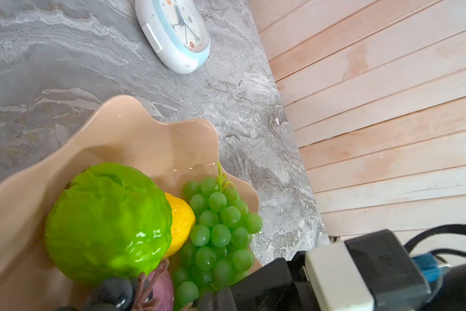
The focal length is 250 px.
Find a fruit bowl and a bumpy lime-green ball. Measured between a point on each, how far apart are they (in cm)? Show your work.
Fruit bowl: at (22, 287), depth ≈ 13.6 cm
Bumpy lime-green ball: at (108, 224), depth ≈ 14.1 cm
Difference across the image ≈ 5.5 cm
Depth difference = 14.1 - 13.6 = 0.5 cm
Total distance = sqrt(difference across the image^2 + depth difference^2) = sqrt(5.5^2 + 0.5^2) = 5.5 cm
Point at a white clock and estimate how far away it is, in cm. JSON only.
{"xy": [169, 18], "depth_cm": 28.8}
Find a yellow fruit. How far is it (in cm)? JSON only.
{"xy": [184, 217], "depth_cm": 21.4}
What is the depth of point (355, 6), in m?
0.545
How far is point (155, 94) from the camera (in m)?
0.295
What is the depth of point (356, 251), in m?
0.126
